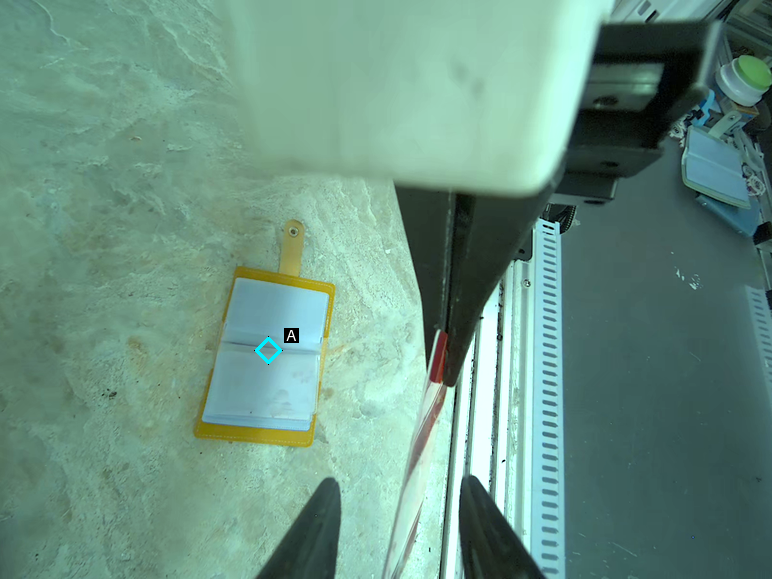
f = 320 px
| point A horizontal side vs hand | left |
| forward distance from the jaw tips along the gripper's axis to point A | 210 mm |
